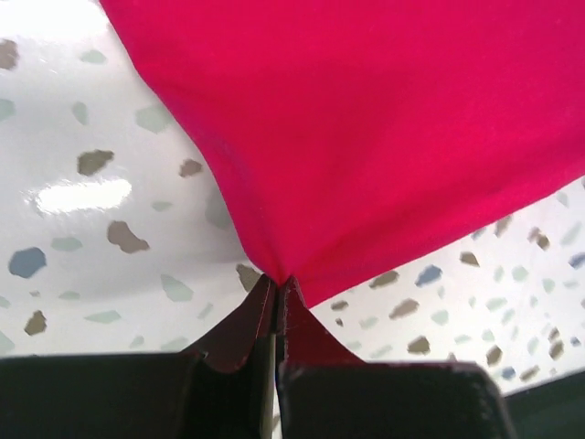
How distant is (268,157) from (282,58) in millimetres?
40

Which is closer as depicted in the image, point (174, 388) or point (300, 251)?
point (174, 388)

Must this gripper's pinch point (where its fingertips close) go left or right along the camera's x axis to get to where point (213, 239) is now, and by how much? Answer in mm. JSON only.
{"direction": "left", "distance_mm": 33}

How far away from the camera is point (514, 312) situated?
264 mm

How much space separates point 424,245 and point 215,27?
0.139m

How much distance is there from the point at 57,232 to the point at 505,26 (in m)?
0.220

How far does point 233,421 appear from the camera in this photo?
55mm

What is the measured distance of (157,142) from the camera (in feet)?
0.490

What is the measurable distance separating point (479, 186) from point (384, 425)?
0.591 feet

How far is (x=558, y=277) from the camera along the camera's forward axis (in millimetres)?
265

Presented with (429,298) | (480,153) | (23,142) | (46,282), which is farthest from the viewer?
(429,298)

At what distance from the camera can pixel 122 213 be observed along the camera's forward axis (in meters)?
0.156

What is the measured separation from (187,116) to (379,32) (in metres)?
0.087

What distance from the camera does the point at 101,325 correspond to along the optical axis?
17.2 centimetres

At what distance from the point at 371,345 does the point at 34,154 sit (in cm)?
20.8

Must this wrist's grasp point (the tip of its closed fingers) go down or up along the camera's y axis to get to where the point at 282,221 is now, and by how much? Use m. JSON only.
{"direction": "up", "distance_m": 0.025}

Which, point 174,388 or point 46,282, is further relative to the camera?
point 46,282

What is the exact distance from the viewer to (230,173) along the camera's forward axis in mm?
153

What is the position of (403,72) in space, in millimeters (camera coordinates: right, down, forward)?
(47, -66, 157)

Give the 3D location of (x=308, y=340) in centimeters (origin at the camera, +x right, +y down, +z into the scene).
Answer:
(0.2, 2.7, 8.1)

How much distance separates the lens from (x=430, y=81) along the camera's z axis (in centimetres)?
16.1

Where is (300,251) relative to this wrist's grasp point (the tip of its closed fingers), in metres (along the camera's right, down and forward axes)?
(0.009, -0.011, 0.014)

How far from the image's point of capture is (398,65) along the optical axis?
0.508 feet

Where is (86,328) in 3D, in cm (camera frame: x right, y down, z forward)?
(-10.2, 5.1, 17.0)

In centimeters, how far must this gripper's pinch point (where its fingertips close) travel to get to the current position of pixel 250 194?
4.0

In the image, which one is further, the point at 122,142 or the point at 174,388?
the point at 122,142

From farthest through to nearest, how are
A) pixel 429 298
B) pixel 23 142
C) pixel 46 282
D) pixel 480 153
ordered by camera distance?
pixel 429 298 → pixel 480 153 → pixel 46 282 → pixel 23 142
